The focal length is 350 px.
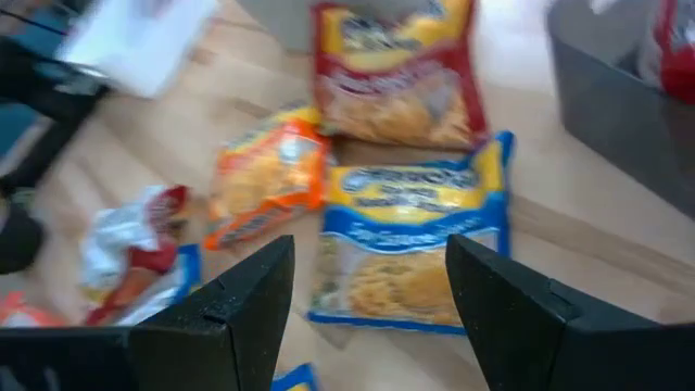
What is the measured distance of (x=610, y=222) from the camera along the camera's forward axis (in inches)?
7.42

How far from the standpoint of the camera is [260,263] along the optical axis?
0.09 metres

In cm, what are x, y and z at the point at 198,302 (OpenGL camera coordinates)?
(-2.8, -2.0, -6.6)

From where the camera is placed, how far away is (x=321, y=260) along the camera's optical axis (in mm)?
226

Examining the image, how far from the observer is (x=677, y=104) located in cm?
13.9

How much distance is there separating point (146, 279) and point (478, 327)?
0.28m

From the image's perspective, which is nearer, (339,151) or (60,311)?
(339,151)

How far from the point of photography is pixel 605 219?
19.0 cm

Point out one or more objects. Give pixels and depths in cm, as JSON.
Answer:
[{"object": "blue-and-yellow packet", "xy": [407, 244], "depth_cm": 19.3}]

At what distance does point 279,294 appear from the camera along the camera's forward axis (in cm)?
8.7

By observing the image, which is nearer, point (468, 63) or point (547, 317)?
point (547, 317)

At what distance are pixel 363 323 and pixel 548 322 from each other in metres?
0.16

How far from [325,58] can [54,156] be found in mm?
516

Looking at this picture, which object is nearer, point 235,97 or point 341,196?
point 341,196

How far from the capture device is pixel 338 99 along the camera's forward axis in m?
0.25

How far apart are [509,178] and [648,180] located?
6.8 cm

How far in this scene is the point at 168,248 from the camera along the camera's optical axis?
28.7 cm

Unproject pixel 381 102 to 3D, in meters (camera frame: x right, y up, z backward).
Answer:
(0.024, 0.063, -0.236)
